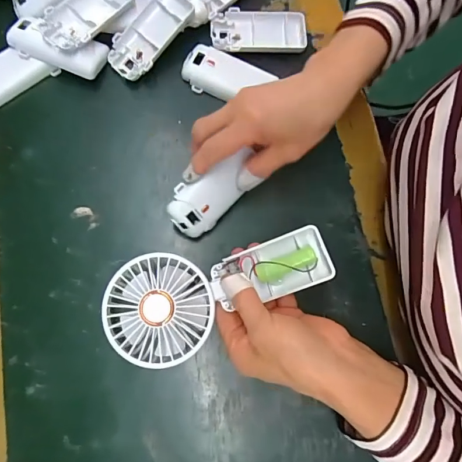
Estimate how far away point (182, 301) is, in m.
0.294
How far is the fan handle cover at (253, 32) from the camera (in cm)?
39.0
